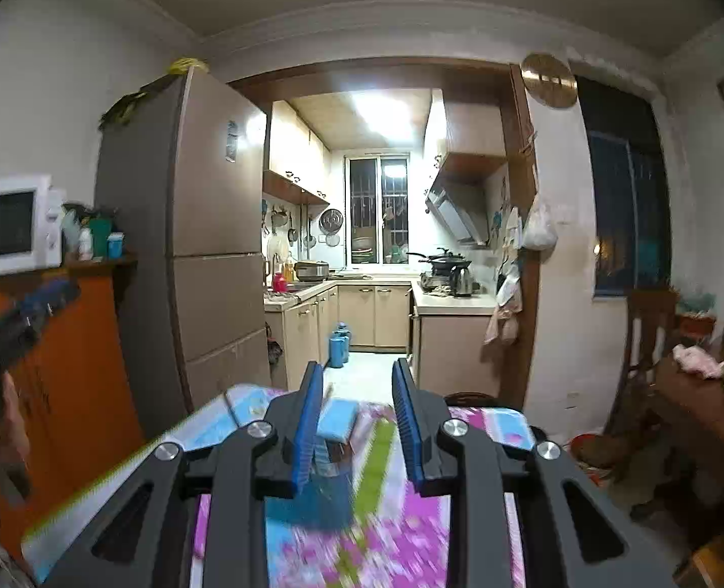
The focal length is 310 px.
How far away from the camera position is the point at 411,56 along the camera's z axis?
1.25 meters

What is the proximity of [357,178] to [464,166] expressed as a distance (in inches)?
78.30

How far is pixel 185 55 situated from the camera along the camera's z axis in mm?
1276

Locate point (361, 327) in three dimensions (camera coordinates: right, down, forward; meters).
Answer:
(-0.002, 0.359, 3.288)

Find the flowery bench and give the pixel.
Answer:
[397,568]

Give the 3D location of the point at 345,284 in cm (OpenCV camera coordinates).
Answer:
(-17.3, -10.1, 327.0)

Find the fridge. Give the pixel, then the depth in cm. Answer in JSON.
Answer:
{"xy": [215, 244], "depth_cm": 104.6}

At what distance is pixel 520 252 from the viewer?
139.3cm

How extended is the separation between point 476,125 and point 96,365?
2.11 meters

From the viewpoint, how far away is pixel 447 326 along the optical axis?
66.87 inches

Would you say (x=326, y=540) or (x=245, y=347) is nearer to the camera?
(x=326, y=540)

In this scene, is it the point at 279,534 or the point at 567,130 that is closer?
the point at 279,534

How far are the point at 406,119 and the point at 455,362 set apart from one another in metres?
2.19

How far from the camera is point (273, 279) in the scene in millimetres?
2498

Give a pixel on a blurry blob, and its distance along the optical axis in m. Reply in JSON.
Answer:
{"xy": [321, 487], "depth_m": 0.324}

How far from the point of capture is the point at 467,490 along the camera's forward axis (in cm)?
5.5

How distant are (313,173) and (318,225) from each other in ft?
2.69

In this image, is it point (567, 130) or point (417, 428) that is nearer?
point (417, 428)

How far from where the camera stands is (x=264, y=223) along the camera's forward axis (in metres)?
2.68

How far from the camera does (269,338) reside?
6.048ft
